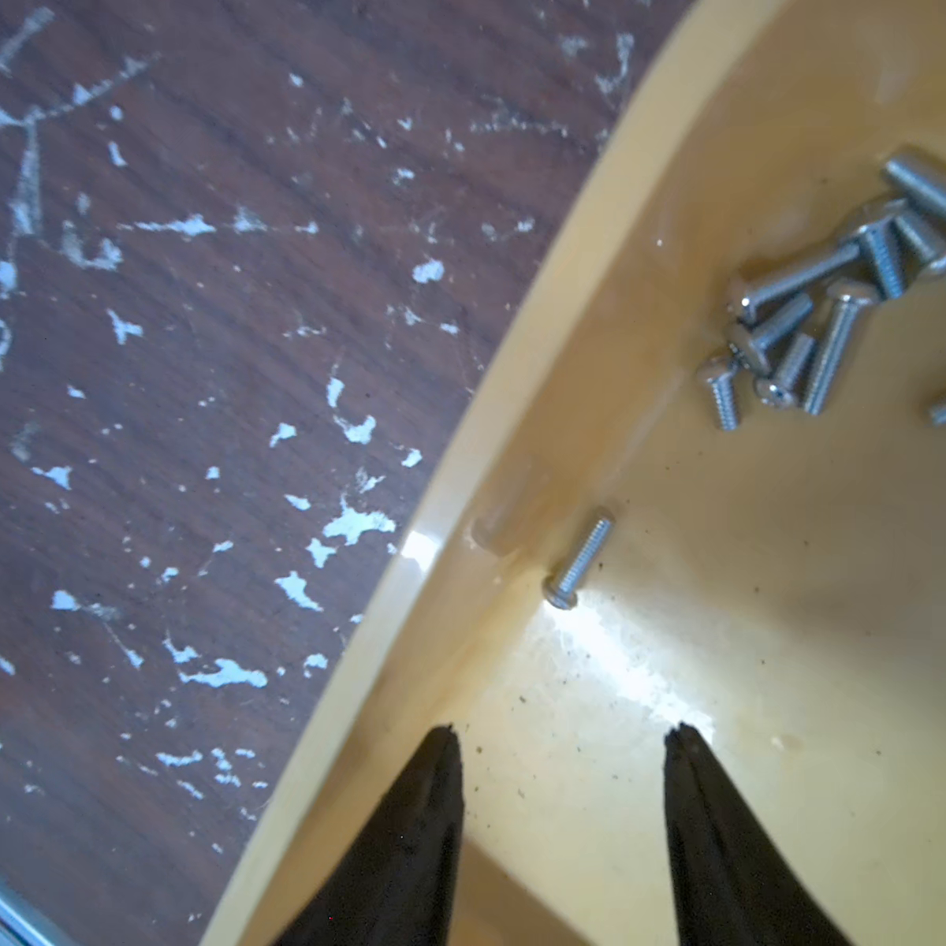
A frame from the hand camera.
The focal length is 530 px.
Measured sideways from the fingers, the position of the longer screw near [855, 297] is 6 centimetres to the right.
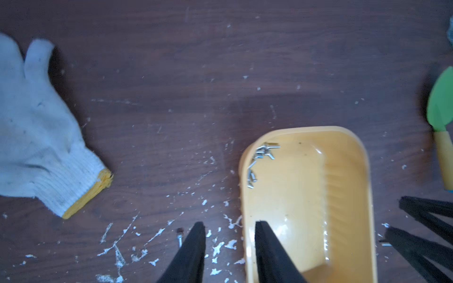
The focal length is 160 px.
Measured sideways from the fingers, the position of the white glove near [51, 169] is 21 centimetres to the left.
